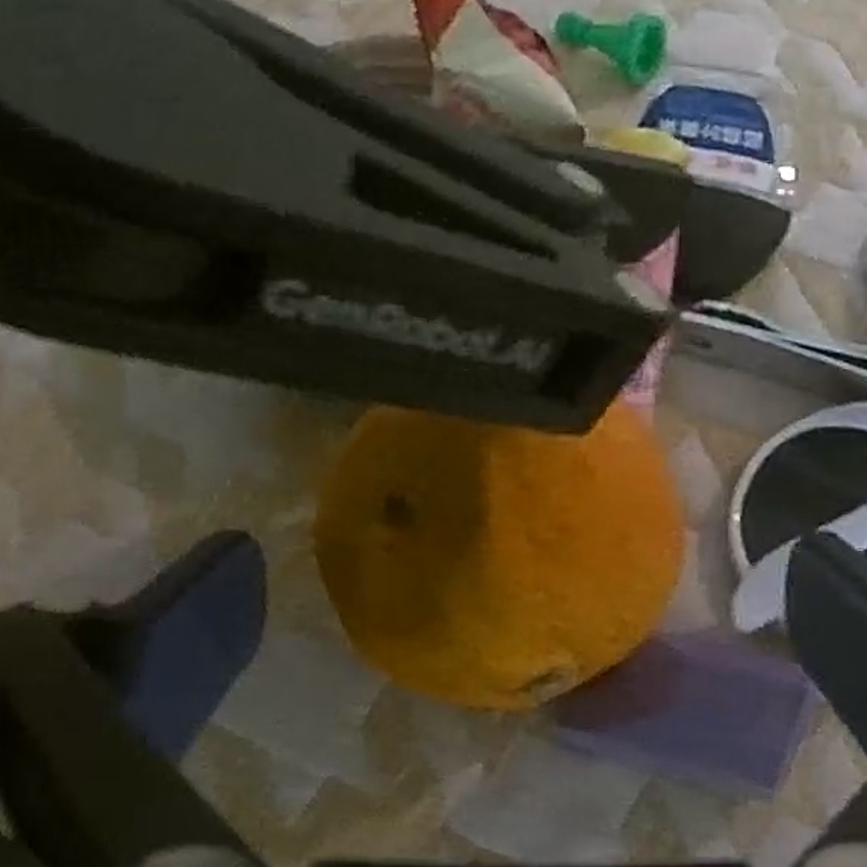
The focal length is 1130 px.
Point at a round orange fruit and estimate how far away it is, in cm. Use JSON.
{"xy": [495, 565], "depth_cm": 14.0}
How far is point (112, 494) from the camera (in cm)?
19.4
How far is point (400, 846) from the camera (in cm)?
16.2
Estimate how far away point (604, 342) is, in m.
0.12
